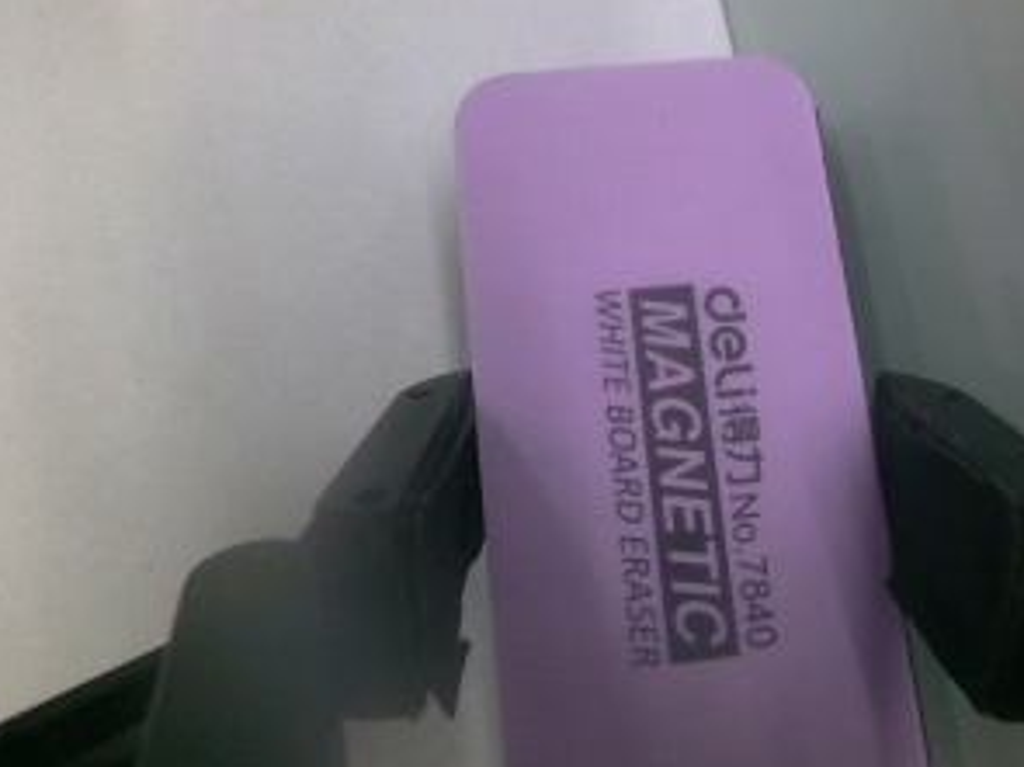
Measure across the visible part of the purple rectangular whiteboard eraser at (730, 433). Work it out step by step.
True size ≈ 4.1 cm
Opposite edges: (483, 454), (867, 422)
Size in pixels = √((867 − 483)² + (454 − 422)²) = 385 px
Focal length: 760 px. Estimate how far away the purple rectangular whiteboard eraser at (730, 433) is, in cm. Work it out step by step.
Depth = focal length × true size / size in pixels = 760 × 4.1 / 385 = 8.1 cm
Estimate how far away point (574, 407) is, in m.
0.080
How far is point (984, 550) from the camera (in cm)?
6.7
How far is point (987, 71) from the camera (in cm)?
9.1
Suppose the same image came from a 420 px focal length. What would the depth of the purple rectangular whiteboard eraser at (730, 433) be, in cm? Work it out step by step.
Depth = focal length × true size / size in pixels = 420 × 4.1 / 385 = 4.5 cm
